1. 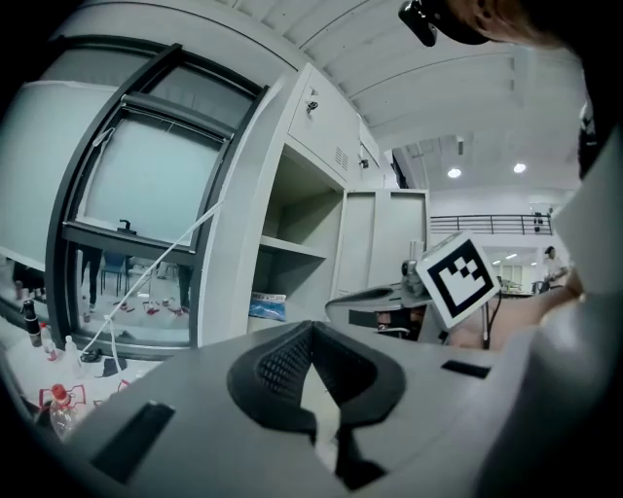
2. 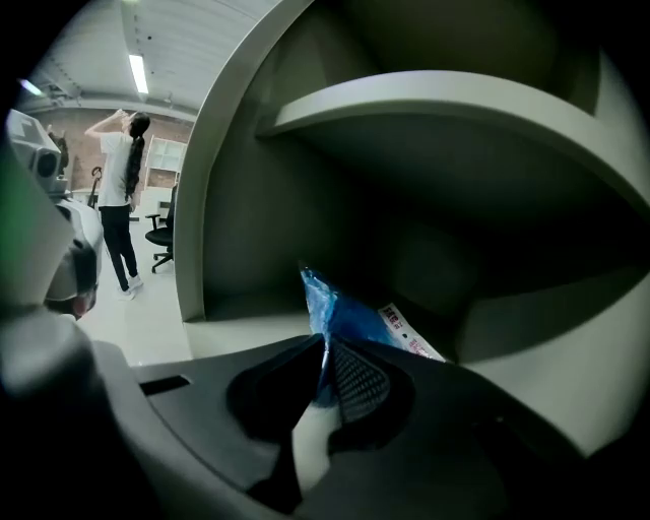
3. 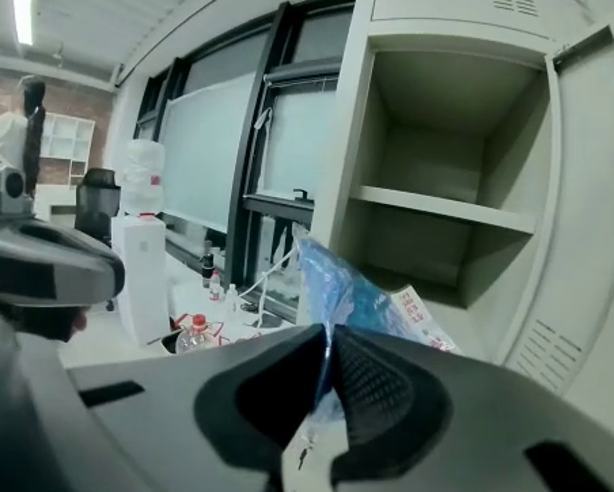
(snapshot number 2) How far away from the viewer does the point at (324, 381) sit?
100 mm from the camera.
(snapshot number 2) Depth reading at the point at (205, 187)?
Somewhere near 91 mm.
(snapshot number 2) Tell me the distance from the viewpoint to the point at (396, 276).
Roughly 385 mm.
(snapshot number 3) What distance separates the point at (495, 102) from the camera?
That's 237 mm.
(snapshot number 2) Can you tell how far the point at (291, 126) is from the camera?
It's 96 mm away.
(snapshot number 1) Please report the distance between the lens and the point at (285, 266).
640 mm, roughly.
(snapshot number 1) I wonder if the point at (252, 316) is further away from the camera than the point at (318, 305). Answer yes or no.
no
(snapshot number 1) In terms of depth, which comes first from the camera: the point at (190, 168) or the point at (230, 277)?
The closer one is the point at (230, 277).
